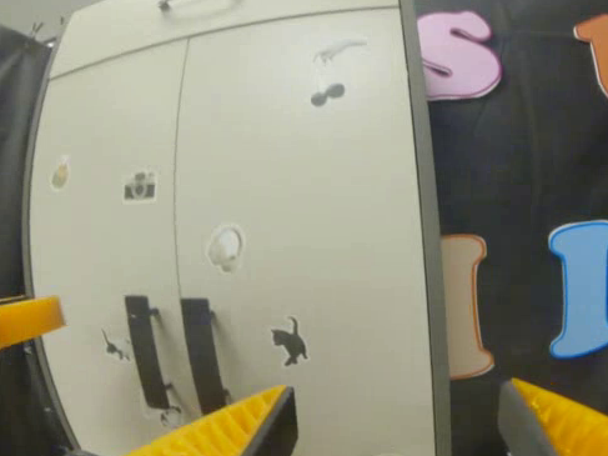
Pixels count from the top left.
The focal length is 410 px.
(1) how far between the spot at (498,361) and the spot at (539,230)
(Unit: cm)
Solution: 29.0 centimeters
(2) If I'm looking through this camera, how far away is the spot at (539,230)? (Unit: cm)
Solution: 61.2 centimeters
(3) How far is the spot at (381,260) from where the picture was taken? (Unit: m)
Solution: 0.358 meters
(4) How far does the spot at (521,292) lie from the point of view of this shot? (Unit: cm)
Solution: 62.2 centimeters
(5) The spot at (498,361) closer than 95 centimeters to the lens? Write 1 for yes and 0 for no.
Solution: 1
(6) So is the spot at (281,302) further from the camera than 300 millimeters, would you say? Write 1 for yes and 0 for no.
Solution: 1
